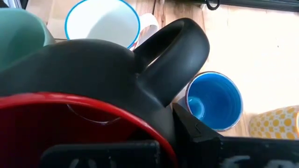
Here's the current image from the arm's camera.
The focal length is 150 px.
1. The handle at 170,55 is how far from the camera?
6.6 cm
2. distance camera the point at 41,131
11.4 cm
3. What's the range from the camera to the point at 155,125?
5.9 cm
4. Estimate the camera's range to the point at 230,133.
30.9 cm
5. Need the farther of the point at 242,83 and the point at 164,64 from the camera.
the point at 242,83
